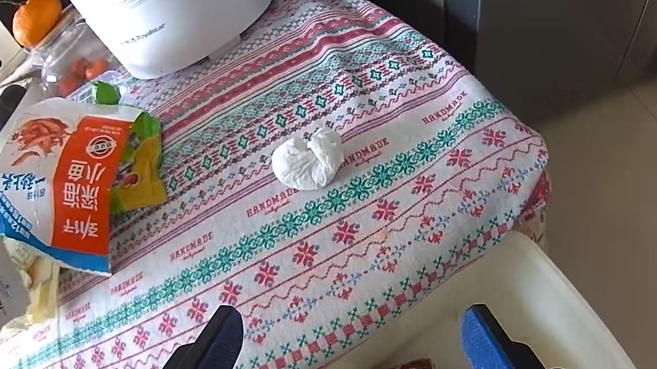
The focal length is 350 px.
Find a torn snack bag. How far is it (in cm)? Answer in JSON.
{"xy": [66, 155], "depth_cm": 20.5}
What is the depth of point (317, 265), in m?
0.209
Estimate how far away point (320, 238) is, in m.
0.217
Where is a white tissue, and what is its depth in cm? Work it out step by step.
Pixel: (302, 165)
Endpoints: (274, 174), (342, 150)
Apparent span = sqrt((342 - 274)^2 + (174 - 150)^2) = 72 px
Physical span: about 4.6 cm
Depth = focal length * physical span / apparent span = 350 * 4.6 / 72 = 22.4 cm
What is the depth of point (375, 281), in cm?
19.1
